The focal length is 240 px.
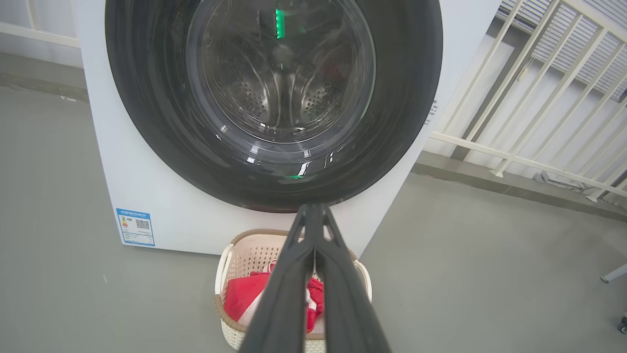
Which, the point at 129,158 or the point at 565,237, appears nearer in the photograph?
the point at 129,158

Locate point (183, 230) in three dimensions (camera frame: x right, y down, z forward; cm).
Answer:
(-30.8, 9.5, 55.3)

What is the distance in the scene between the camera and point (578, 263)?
3.709 ft

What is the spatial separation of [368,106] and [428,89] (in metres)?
0.096

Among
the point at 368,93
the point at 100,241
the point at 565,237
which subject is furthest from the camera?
the point at 565,237

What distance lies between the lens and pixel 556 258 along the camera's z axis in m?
1.120

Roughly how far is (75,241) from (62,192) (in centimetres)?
21.8

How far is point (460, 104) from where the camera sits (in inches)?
56.32

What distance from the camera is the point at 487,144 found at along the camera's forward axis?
1649mm

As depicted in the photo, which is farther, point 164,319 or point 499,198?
point 499,198

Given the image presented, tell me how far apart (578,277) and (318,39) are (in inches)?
59.60

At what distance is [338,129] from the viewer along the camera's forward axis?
1.530ft

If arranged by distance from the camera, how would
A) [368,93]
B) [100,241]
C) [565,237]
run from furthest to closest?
[565,237] > [100,241] > [368,93]

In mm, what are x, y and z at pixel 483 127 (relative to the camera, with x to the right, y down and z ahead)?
(1138, -427, 1577)

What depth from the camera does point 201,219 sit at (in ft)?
1.767

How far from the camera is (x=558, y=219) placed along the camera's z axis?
1548 mm

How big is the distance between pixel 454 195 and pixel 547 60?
3.026 ft

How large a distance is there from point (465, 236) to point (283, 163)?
980 millimetres

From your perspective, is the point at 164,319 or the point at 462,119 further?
the point at 462,119

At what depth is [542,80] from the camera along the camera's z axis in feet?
4.463

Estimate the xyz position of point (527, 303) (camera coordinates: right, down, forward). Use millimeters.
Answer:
(754, 401, 815)

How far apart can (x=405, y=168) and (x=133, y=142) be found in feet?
1.753

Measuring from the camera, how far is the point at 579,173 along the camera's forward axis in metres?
1.750
